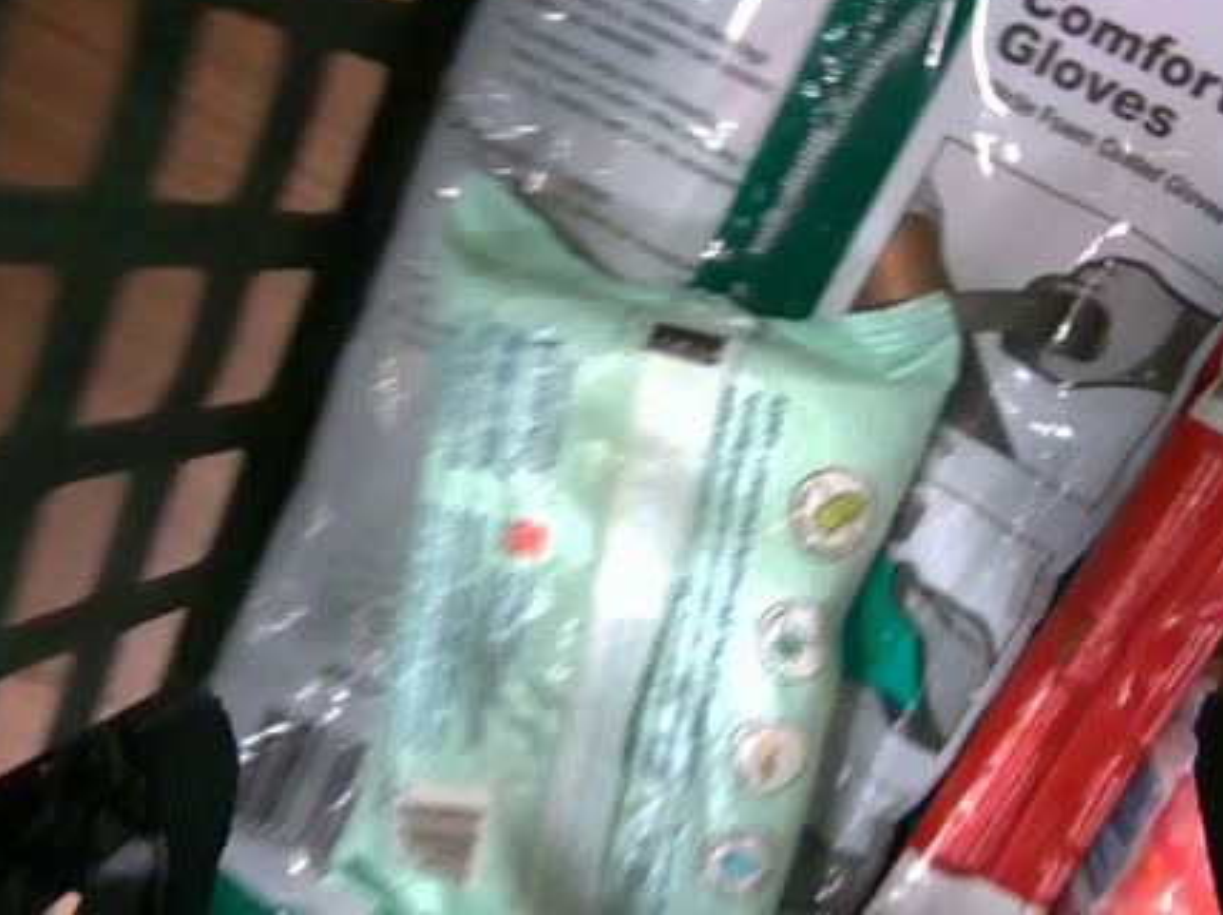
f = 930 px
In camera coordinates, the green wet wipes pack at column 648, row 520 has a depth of 131 mm.
